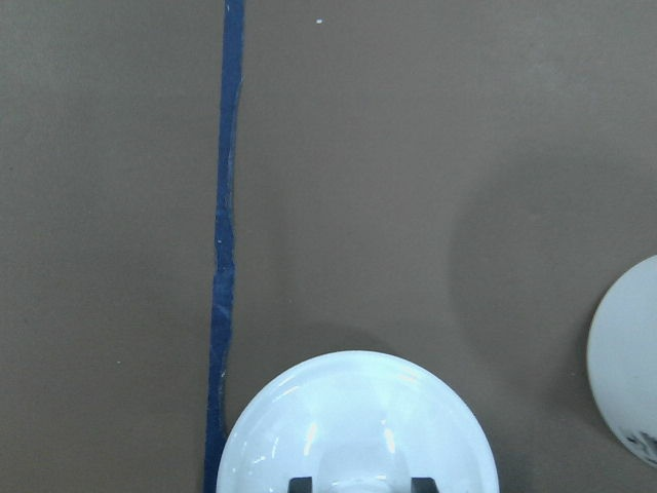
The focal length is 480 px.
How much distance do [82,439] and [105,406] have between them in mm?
17

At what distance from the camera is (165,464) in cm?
20.4

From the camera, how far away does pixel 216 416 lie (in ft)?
0.678

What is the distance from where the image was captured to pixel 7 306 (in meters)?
0.211

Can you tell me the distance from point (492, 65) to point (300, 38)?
9.1 cm

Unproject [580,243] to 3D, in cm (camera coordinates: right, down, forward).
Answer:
(11.4, -0.2, 21.6)

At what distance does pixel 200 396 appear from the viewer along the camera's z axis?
8.18 inches

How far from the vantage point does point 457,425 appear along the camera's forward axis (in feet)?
0.591

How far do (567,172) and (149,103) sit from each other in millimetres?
196

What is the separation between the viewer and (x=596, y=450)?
20.6cm

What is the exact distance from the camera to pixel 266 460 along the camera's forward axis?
0.180 metres

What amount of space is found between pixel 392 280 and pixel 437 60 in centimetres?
10.6

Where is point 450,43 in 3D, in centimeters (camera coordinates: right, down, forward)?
(5.7, -9.7, 22.6)

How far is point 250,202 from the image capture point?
217mm

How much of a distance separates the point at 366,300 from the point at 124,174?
12.4 centimetres

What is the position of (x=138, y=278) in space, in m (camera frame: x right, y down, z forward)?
(-0.085, 0.013, 0.213)

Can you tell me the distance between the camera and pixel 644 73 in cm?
22.5

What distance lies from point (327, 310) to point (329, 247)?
28 millimetres
